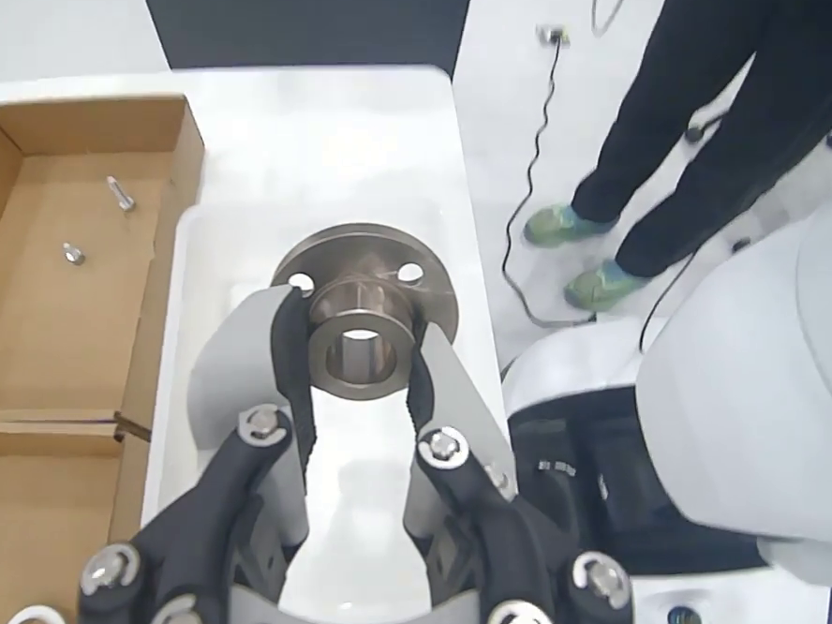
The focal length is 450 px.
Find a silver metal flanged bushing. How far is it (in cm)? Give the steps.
Position in the image: (373, 280)
Endpoints: (310, 330), (448, 275)
Size in the image = sqrt((448 - 310)**2 + (330 - 275)**2) = 149 px
True size ~ 3.8 cm
Distance = focal length * true size / size in the image = 450 * 3.8 / 149 = 11.5 cm
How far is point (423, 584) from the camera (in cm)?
32.0
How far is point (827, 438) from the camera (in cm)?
20.4
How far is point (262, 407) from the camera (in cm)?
8.6
